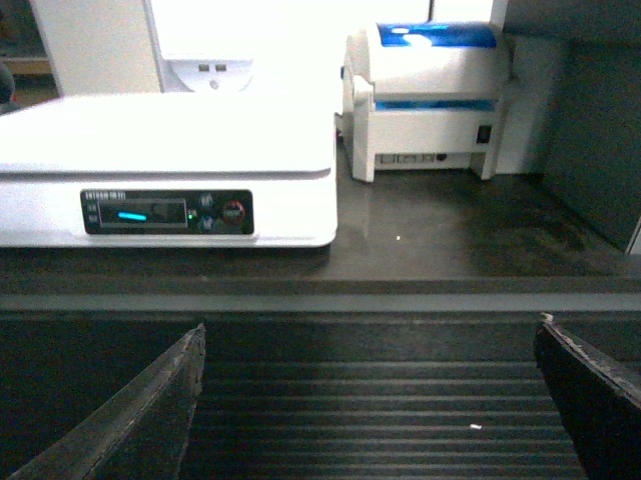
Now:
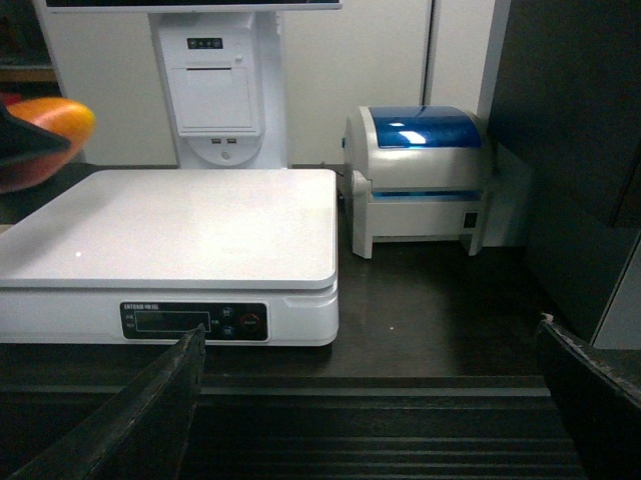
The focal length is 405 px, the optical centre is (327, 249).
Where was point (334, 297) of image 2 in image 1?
[331, 187]
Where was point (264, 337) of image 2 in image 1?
[250, 231]
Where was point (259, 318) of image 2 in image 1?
[244, 207]
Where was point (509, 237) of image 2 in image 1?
[525, 164]
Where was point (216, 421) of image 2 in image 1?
hidden
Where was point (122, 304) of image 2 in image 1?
[83, 192]
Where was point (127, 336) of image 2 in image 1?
[90, 232]
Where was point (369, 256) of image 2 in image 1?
[371, 179]
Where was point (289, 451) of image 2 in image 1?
[281, 377]
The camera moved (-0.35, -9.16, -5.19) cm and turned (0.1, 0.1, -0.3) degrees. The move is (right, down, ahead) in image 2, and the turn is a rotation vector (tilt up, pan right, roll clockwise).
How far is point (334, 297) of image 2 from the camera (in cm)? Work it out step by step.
In image 1: (331, 187)
Lens distortion: small
Corrected for the turn = (331, 187) rotated by (-0.1, -0.1, 0.3) degrees = (331, 188)
Disparity in y = 188 − 297 = -109 px
Pixels from centre = 188 − 249 = -61 px
Depth = (focal length × move down − pixels from centre × move ahead) ÷ disparity = (405 × (-9.16) − (-61) × (-5.19)) ÷ (-109) = (-3709.8 − 316.59) ÷ (-109) = -4026.39 ÷ (-109) = 36.9 cm
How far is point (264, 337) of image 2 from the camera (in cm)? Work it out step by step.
In image 1: (250, 231)
Lens distortion: small
Corrected for the turn = (250, 231) rotated by (-0.1, -0.1, 0.3) degrees = (249, 231)
Disparity in y = 231 − 337 = -106 px
Pixels from centre = 231 − 249 = -18 px
Depth = (focal length × move down − pixels from centre × move ahead) ÷ disparity = (405 × (-9.16) − (-18) × (-5.19)) ÷ (-106) = (-3709.8 − 93.42) ÷ (-106) = -3803.22 ÷ (-106) = 35.9 cm
